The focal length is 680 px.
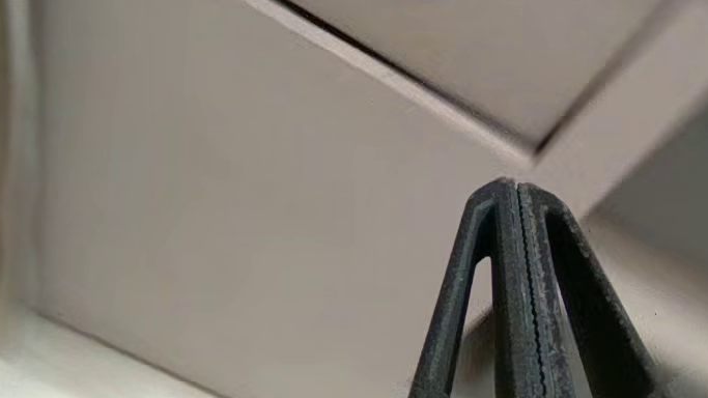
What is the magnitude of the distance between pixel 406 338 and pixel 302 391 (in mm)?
218

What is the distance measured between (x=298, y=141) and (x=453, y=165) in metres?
0.123

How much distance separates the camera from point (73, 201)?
2.309 ft

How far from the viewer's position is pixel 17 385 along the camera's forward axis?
823 mm

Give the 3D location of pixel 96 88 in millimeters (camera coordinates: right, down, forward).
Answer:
(-196, -85, 568)

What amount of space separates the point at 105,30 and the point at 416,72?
22.6cm

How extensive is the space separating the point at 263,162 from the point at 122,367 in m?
0.430

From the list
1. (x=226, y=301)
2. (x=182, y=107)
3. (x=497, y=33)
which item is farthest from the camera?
(x=226, y=301)

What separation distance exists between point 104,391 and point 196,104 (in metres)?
0.456

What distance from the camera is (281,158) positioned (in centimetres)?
55.5

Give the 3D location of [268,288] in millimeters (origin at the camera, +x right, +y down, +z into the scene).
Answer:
(-81, 91, 699)

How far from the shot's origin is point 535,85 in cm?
44.0

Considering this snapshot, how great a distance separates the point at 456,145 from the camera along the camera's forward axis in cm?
48.3

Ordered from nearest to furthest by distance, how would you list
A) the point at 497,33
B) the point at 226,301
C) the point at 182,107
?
the point at 497,33 < the point at 182,107 < the point at 226,301

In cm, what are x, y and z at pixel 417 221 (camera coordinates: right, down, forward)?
(5.4, 1.8, 55.4)

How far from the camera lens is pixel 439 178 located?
20.12 inches

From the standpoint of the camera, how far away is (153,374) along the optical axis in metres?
0.863

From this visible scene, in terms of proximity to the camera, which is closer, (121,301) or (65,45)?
(65,45)

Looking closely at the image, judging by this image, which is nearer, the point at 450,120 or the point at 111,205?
the point at 450,120

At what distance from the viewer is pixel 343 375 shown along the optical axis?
30.66 inches

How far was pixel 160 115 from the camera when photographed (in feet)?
1.860

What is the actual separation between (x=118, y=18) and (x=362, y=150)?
191 millimetres
